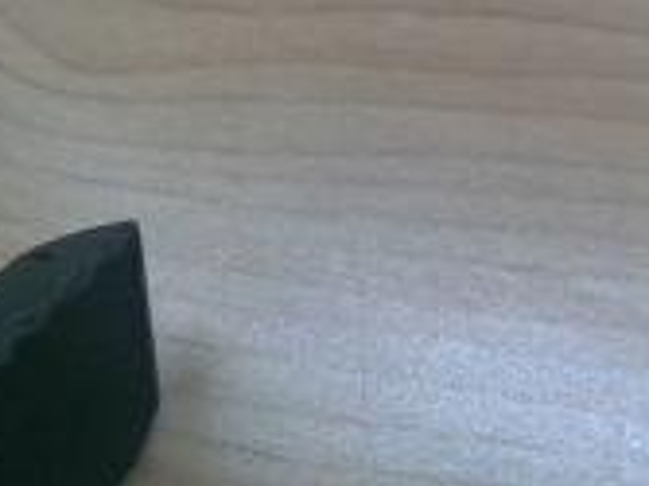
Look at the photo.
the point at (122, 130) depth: 4.9 inches
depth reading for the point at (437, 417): 4.0 inches
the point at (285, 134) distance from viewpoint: 4.7 inches
